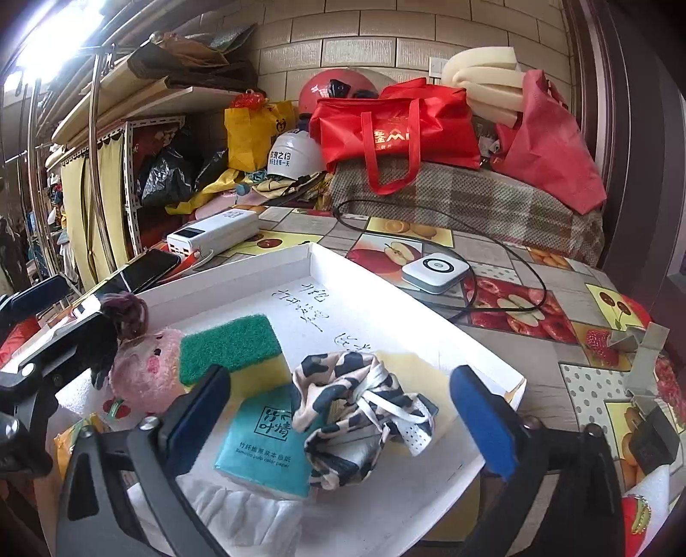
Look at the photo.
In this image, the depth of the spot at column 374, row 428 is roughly 10.3 centimeters.
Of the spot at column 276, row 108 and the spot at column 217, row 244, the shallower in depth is the spot at column 217, row 244.
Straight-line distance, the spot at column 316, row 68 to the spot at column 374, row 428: 106.5 centimeters.
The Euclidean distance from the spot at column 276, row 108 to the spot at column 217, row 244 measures 63.2 centimeters.
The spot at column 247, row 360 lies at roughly 12.2 centimeters from the camera.
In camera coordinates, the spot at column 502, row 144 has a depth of 51.8 centimeters.
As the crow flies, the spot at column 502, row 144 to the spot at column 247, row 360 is 74.4 centimeters.
